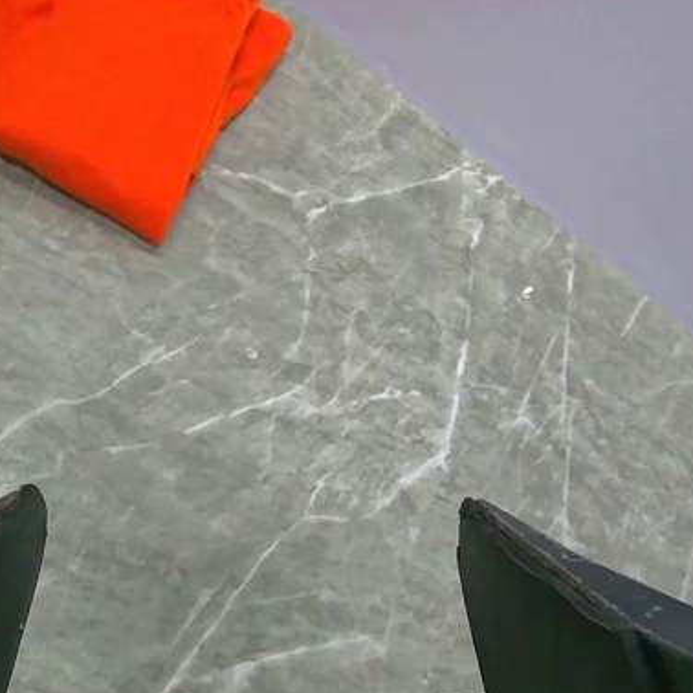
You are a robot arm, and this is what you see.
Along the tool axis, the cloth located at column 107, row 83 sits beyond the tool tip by 31.0 cm.
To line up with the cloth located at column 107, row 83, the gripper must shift left.
